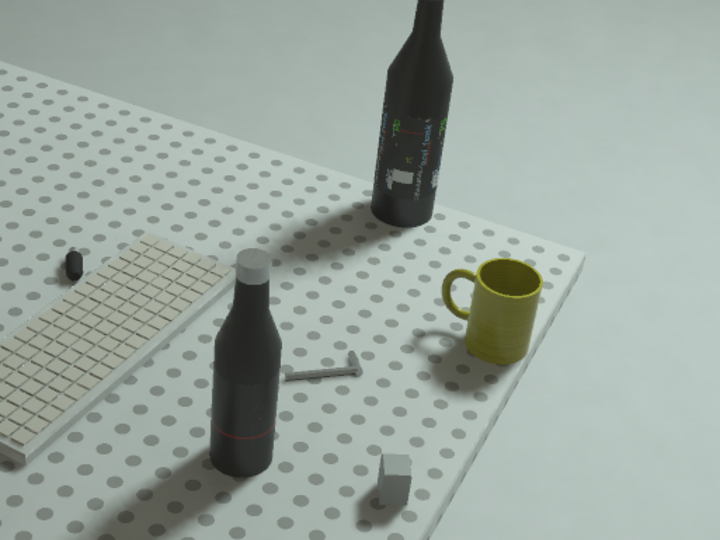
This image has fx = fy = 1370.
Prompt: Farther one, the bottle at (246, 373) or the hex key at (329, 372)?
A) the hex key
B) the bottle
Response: A

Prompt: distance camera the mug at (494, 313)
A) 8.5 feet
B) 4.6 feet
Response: B

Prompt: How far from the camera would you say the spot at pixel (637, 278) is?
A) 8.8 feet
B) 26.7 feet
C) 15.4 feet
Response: A

